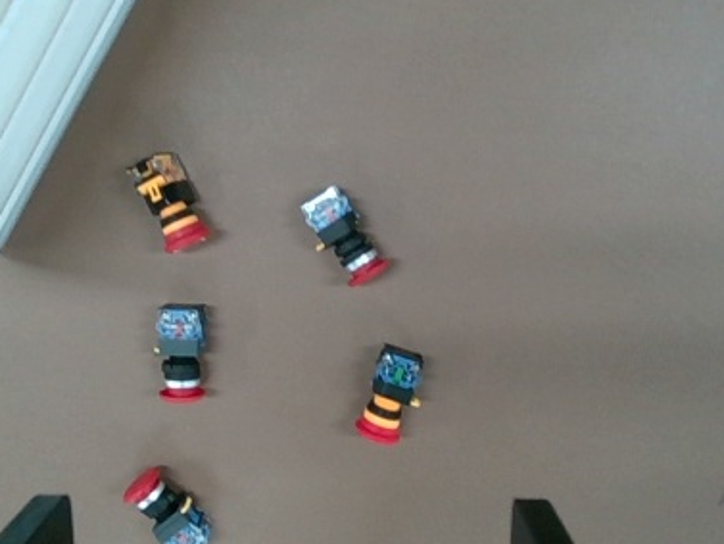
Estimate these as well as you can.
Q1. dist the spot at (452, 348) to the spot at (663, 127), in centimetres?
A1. 24.3 centimetres

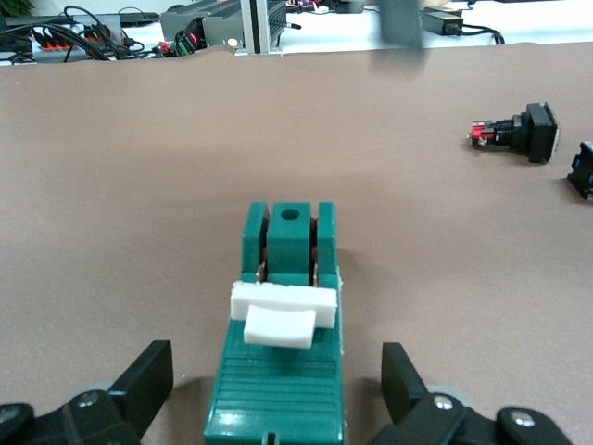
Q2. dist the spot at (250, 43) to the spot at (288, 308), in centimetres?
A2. 58.6 centimetres

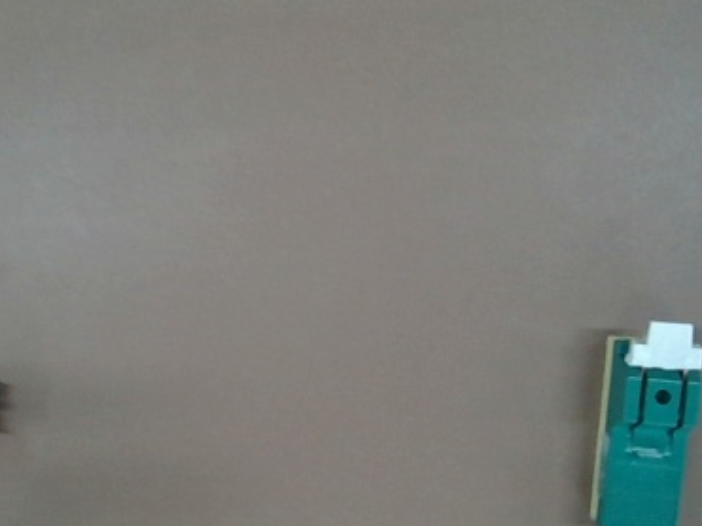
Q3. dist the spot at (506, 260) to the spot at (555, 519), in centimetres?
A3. 17.4 centimetres

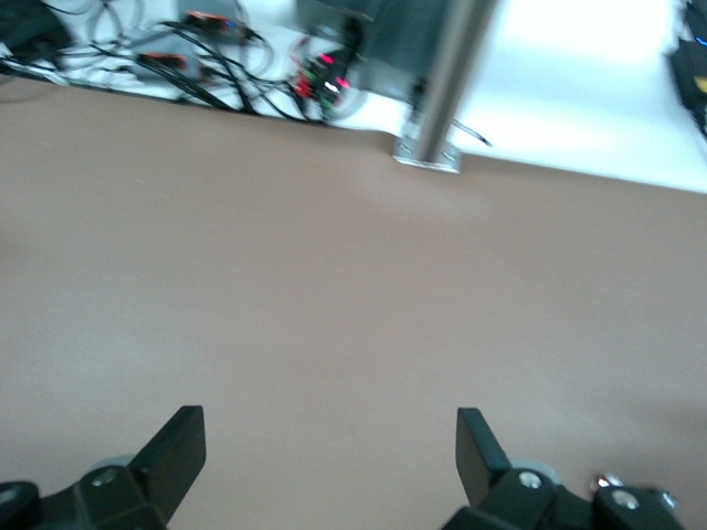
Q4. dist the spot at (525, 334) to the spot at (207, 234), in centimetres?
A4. 39.6 centimetres

